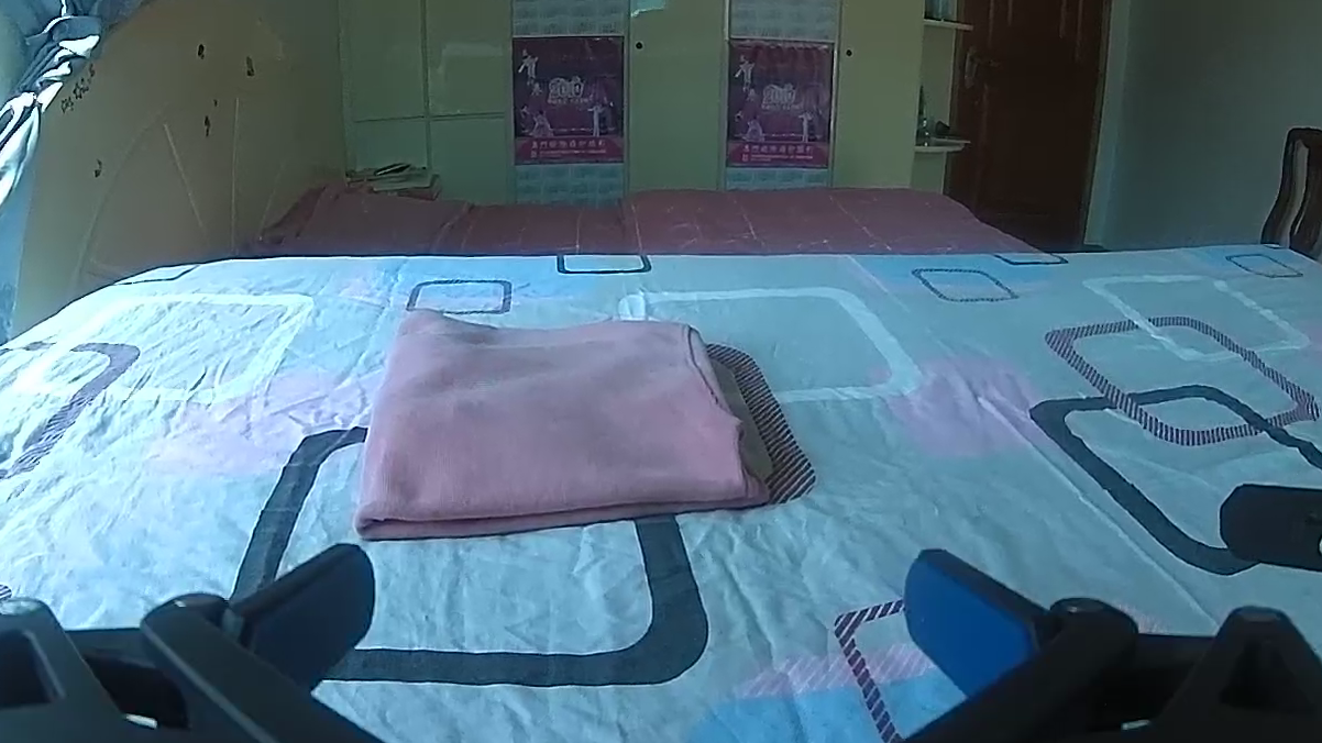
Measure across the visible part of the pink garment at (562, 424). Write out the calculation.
True size ≈ 22.9 cm
Opposite edges: (371, 424), (739, 424)
Size in the image = 739 − 371 = 368 px
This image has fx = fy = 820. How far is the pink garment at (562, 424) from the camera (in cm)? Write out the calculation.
Depth = focal length × true size ÷ size in the image = 820 × 22.9 ÷ 368 = 51.0 cm
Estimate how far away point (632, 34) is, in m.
2.669
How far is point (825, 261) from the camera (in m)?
0.943
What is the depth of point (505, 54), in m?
2.664
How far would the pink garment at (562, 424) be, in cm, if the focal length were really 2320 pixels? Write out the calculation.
Depth = focal length × true size ÷ size in the image = 2320 × 22.9 ÷ 368 = 144.4 cm
